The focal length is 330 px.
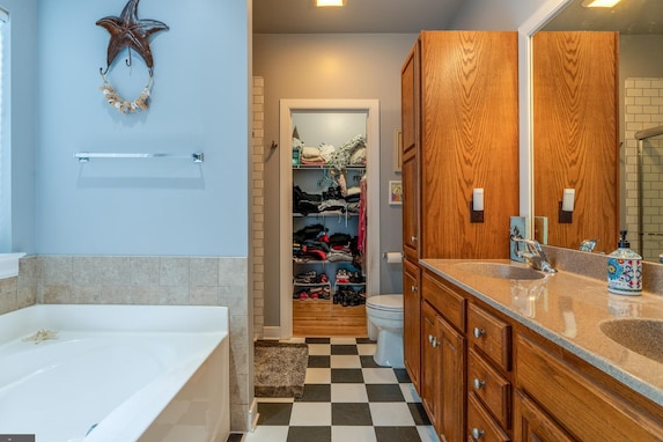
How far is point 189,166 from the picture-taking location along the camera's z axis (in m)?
1.70

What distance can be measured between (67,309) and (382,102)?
2613 millimetres

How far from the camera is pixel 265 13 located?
2493mm

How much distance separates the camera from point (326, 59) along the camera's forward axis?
9.20 ft

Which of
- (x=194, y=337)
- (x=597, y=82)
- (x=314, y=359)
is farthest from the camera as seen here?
(x=314, y=359)

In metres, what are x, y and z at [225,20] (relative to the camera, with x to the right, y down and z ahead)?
(-0.55, -1.04, 1.66)

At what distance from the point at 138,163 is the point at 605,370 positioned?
196cm

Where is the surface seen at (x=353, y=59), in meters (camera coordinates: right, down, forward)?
(0.19, -1.41, 2.81)

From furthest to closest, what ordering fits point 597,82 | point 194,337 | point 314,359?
point 314,359 > point 194,337 > point 597,82

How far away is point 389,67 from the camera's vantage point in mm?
2823

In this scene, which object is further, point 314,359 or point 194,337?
point 314,359

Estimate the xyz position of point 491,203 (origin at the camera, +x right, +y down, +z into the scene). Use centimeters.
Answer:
(86, -10, 179)

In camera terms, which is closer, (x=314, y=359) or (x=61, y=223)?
(x=61, y=223)

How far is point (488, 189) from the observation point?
70.2 inches

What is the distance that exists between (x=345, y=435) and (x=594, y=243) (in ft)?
4.69

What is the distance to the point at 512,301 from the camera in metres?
0.99

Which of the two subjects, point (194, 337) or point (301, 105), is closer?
point (194, 337)

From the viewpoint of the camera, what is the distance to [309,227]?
12.4 ft

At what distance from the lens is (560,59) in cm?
152

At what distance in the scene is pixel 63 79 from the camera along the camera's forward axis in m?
1.68

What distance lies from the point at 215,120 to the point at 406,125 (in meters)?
1.16

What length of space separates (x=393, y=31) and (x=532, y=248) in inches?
86.8

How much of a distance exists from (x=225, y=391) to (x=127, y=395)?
419 millimetres
